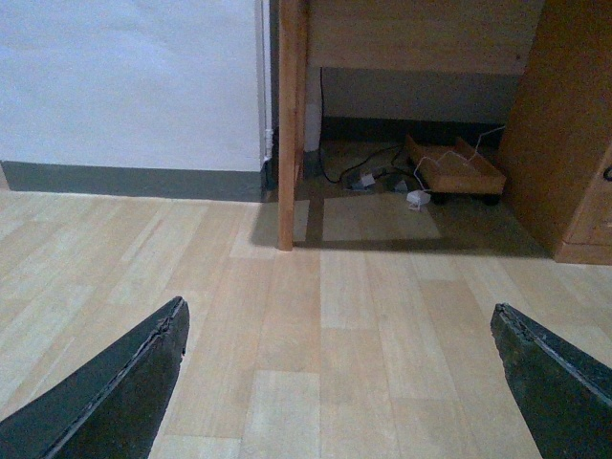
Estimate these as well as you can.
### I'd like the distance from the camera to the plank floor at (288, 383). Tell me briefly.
683 mm or so.

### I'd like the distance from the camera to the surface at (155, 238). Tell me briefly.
1079 mm or so.

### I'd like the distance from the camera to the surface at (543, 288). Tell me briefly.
945 mm or so.

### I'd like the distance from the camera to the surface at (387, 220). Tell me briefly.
1215 mm or so.

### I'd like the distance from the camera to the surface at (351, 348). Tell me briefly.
757 mm or so.

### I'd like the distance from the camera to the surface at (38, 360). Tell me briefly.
707 mm or so.

